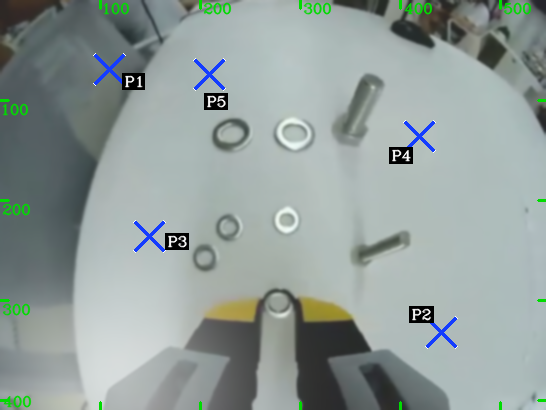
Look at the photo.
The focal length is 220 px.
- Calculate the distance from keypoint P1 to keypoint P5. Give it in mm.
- 172 millimetres
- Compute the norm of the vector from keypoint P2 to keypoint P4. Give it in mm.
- 200 millimetres
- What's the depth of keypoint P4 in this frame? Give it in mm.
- 198 millimetres
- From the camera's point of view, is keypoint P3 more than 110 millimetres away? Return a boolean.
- True
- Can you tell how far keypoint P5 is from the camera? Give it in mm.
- 220 millimetres
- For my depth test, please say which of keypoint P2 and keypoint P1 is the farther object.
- Keypoint P1
